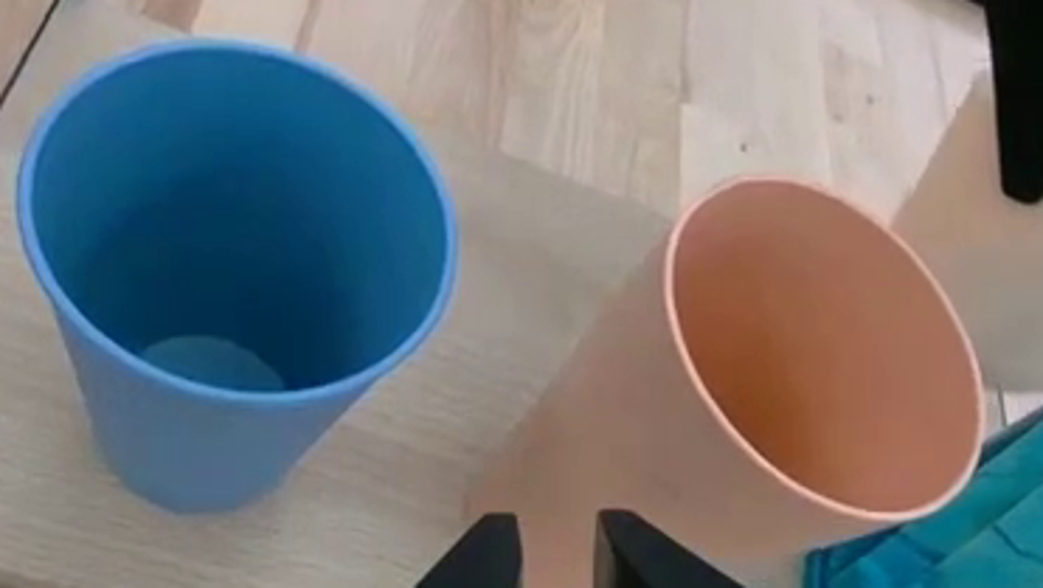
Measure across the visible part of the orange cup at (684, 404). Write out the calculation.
Real span ≈ 13.5 cm
Endpoints: (469, 489), (945, 302)
Span in pixels = sqrt((945 - 469)^2 + (489 - 302)^2) = 511 px
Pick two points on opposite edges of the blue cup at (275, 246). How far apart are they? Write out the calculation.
Real span ≈ 7.9 cm
Endpoints: (59, 326), (439, 186)
Span in pixels = sqrt((439 - 59)^2 + (326 - 186)^2) = 405 px
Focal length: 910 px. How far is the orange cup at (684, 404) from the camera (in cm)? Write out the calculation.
Depth = focal length * real span / span in pixels = 910 * 13.5 / 511 = 24.0 cm
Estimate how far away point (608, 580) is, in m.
0.095
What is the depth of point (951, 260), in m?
0.300
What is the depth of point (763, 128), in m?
0.479
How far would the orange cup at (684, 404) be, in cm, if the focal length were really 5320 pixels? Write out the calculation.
Depth = focal length * real span / span in pixels = 5320 * 13.5 / 511 = 140.5 cm
